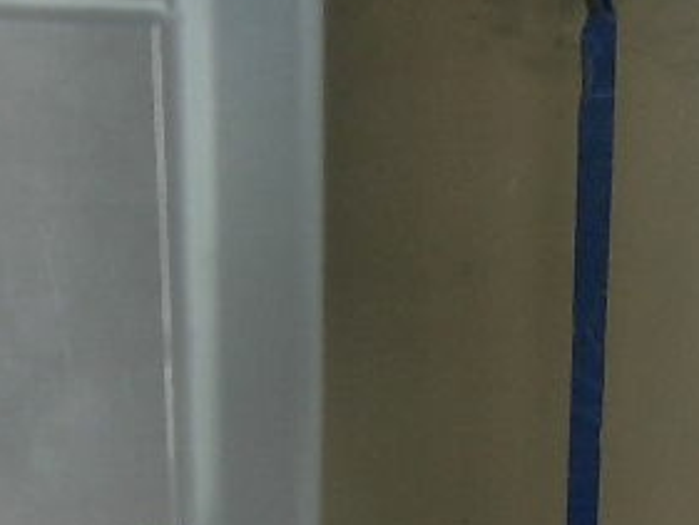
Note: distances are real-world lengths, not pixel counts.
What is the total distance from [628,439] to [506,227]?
0.081 m

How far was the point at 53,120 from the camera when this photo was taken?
31.8 centimetres

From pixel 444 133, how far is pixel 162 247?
8.5 cm

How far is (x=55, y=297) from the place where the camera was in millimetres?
339

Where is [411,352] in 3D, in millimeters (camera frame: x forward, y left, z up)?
(345, -19, -26)

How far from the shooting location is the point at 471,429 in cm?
35.6

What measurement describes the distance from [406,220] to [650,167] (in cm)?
7.1

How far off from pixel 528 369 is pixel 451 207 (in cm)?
5.7

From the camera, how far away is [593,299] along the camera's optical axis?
33.8cm

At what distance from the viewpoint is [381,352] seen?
1.133ft

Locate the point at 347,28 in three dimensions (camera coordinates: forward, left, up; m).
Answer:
(0.306, 0.001, 0.063)

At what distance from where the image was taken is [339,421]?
0.355 meters

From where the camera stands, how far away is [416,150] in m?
0.320

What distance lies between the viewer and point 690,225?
0.327 meters

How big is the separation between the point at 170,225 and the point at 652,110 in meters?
0.139

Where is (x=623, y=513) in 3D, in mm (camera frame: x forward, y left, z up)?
(368, -87, -79)

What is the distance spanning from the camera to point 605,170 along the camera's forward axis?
1.053 ft
